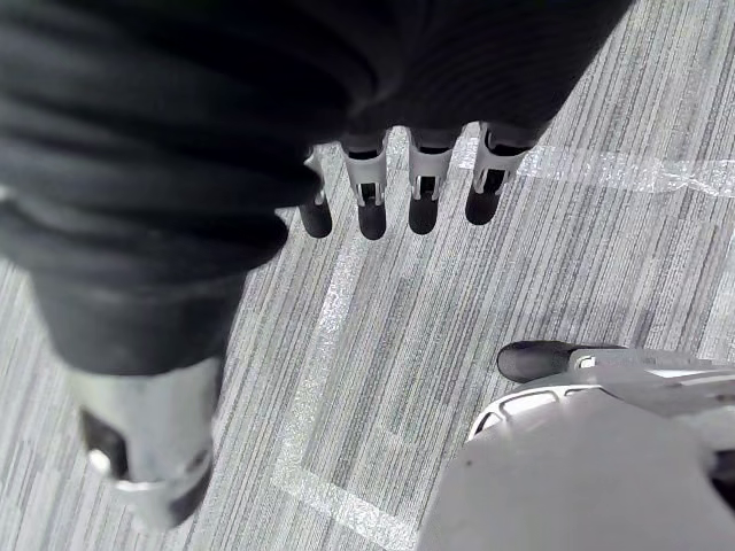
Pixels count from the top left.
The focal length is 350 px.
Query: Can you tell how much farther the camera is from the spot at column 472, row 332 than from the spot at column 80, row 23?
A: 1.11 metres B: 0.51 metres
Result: B: 0.51 metres
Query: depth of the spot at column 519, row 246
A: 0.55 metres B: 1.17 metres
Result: A: 0.55 metres
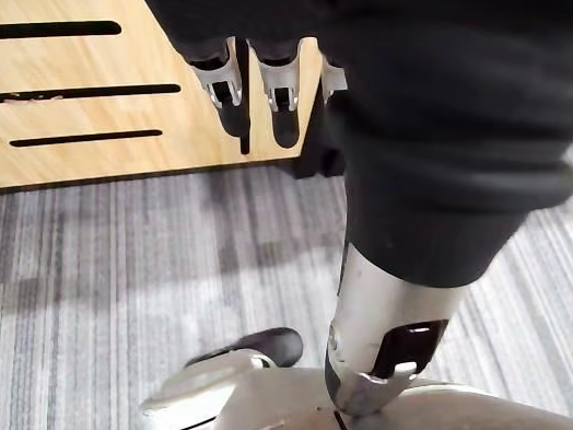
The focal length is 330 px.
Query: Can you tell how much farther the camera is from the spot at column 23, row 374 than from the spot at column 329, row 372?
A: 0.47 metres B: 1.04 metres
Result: A: 0.47 metres
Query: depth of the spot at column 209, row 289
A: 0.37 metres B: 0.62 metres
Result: B: 0.62 metres
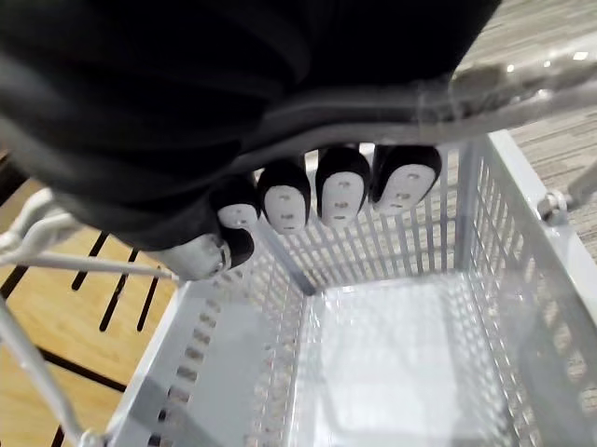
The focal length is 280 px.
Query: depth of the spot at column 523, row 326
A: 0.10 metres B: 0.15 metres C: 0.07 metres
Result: B: 0.15 metres
